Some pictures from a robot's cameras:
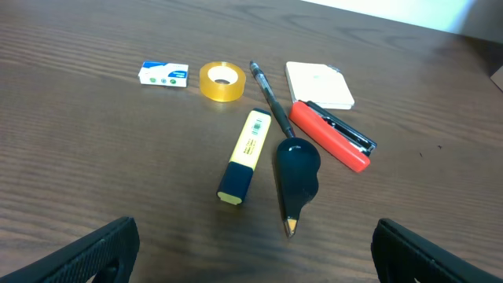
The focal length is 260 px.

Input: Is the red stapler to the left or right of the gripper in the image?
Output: right
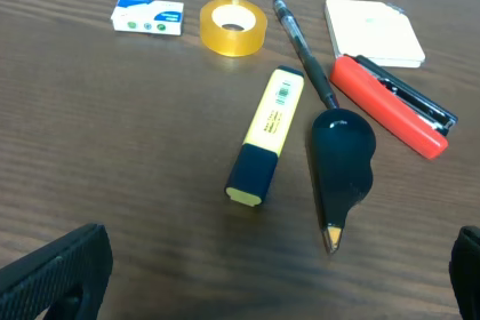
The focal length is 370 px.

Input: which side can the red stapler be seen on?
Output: right
